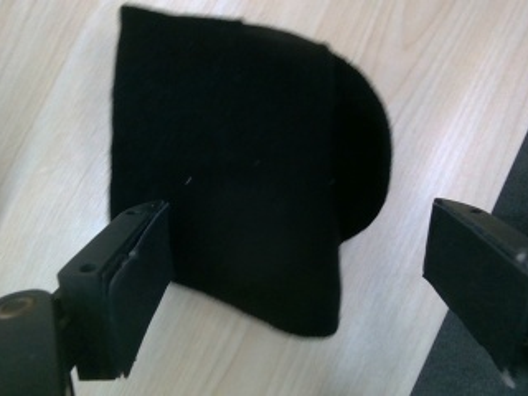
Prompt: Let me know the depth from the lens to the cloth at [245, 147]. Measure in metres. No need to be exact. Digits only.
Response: 0.13

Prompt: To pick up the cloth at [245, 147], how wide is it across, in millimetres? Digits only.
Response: 115

